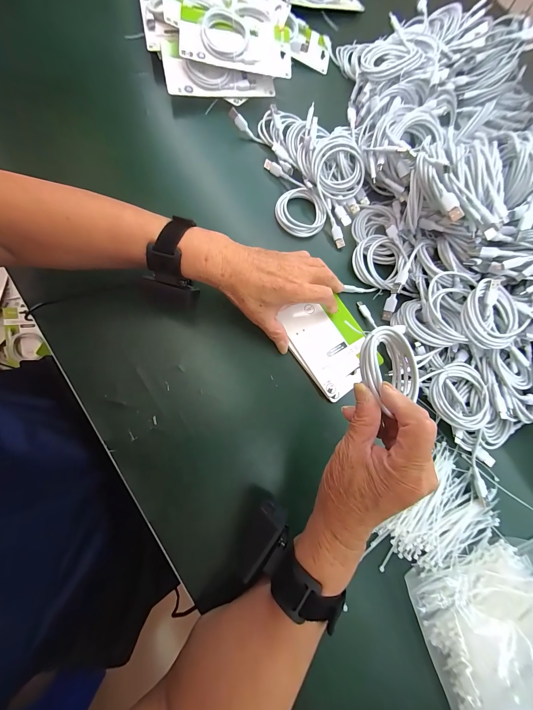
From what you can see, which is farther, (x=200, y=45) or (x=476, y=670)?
(x=200, y=45)

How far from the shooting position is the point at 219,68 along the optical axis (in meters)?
0.440

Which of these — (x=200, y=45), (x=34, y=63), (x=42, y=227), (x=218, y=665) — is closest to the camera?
(x=218, y=665)

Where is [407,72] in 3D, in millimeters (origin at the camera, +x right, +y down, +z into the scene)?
(213, -428, 410)

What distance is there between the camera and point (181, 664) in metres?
0.243

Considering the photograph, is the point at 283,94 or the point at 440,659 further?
the point at 283,94

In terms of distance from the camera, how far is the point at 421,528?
0.319 meters

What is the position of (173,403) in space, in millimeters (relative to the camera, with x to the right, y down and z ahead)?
(-115, 60, 335)

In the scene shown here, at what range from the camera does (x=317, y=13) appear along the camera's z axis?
54.0 centimetres

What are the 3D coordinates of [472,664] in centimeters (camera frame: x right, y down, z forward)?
(21.0, 31.7, 27.6)

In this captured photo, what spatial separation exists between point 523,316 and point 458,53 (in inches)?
17.93

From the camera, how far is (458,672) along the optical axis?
27.5 centimetres

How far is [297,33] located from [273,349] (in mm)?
613

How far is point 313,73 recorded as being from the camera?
519mm

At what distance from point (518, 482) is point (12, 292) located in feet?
3.676

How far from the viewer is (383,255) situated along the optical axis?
41.9 centimetres

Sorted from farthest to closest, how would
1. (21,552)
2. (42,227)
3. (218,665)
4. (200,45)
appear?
(200,45), (42,227), (218,665), (21,552)

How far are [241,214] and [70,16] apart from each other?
0.482m

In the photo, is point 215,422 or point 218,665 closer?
point 218,665

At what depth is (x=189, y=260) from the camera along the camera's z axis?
0.947 ft

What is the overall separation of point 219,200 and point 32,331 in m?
0.594

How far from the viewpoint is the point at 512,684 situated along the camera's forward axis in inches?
10.63

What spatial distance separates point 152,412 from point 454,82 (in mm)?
744
